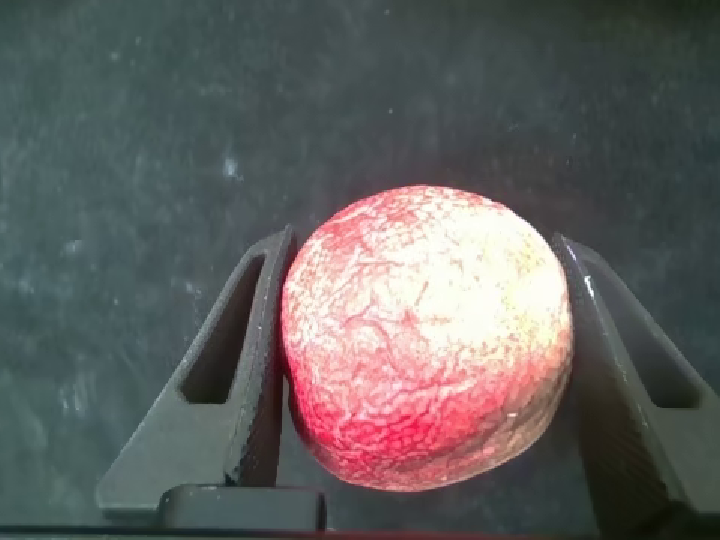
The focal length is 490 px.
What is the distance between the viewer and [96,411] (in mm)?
148

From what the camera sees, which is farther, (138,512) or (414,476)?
(414,476)

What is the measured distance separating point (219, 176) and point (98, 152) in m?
0.04

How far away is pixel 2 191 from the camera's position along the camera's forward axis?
0.488 feet

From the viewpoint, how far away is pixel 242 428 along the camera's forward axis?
0.08 metres

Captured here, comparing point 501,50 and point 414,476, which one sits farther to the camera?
point 501,50

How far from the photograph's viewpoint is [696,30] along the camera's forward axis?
13.7cm

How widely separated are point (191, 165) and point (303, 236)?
0.128ft

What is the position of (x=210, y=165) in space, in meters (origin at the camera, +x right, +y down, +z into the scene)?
(-0.044, -0.031, 0.145)

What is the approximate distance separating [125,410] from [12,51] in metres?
0.11

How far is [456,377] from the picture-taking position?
0.290 ft

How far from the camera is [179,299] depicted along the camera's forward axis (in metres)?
0.15

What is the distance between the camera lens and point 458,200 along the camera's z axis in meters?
0.11

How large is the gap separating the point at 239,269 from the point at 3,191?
0.09 metres

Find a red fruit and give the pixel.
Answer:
[423,338]

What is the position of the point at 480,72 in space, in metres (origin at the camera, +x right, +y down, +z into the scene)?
(0.035, -0.058, 0.141)

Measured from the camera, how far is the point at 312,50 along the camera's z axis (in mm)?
143

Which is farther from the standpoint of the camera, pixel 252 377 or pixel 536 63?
pixel 536 63
